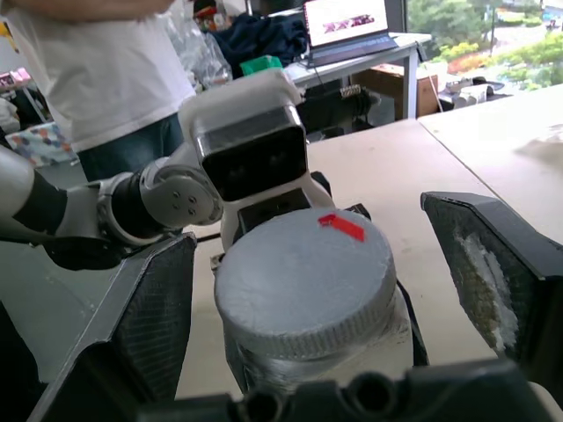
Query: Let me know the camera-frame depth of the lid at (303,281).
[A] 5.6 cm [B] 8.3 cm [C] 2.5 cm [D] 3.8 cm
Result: [B]
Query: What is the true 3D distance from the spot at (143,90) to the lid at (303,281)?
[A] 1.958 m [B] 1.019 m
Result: [B]
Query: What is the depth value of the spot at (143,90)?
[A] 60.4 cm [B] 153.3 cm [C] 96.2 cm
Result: [C]
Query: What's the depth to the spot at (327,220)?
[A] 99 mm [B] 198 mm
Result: [A]
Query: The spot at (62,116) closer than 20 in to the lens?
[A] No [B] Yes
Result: [A]
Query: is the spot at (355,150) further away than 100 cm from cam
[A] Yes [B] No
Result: [B]
